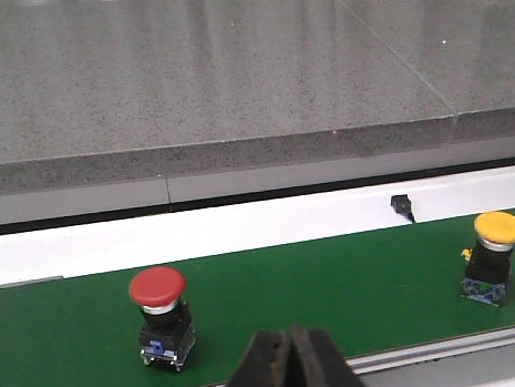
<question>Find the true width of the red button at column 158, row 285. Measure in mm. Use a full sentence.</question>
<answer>A grasp on the red button at column 158, row 285 requires a jaw opening of about 37 mm.</answer>
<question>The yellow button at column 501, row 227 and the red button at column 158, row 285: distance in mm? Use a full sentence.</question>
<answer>The distance from the yellow button at column 501, row 227 to the red button at column 158, row 285 is 265 mm.</answer>
